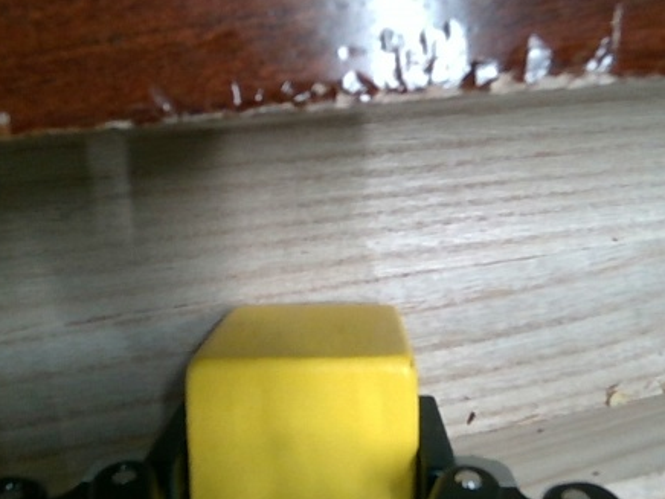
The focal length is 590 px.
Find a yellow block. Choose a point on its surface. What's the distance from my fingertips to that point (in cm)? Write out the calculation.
Where the fingertips would meet: pixel (314, 427), depth ~ 16.4 cm
Yellow block: pixel (299, 389), depth ~ 12.5 cm
Ahead = object depth - fingertip depth = 12.5 - 16.4 = -3.9 cm
Right of the fingertips ~ -0.1 cm
Down from the fingertips ~ -2.2 cm
Straight-line distance = sqrt(ahead**2 + right**2 + down**2) = sqrt((-3.9)**2 + (-0.1)**2 + (-2.2)**2) = 4.5 cm
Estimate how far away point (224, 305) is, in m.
0.167
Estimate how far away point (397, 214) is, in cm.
17.4
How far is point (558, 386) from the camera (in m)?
0.189
